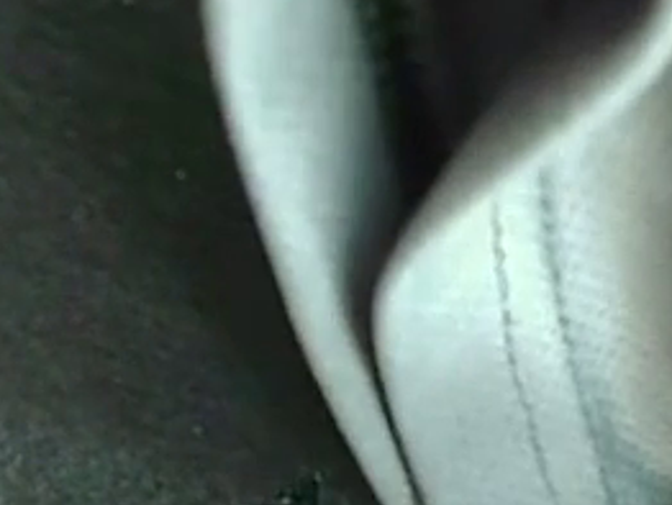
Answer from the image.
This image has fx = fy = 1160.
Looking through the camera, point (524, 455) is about 110 millimeters away.
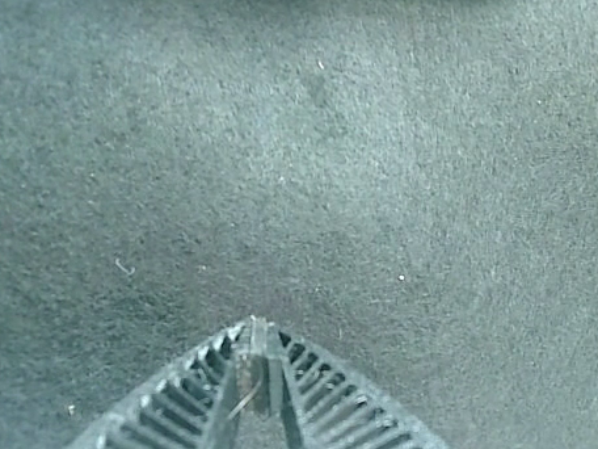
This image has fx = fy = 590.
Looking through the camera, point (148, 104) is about 155 millimeters away.
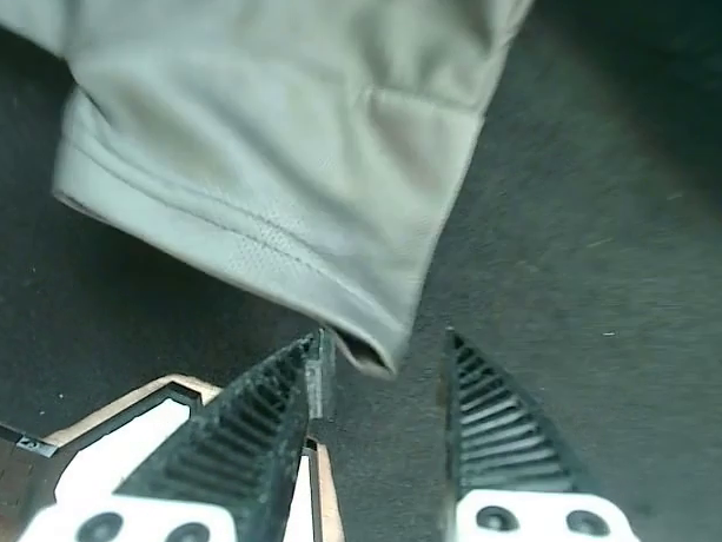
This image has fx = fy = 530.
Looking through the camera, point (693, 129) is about 221 millimeters away.
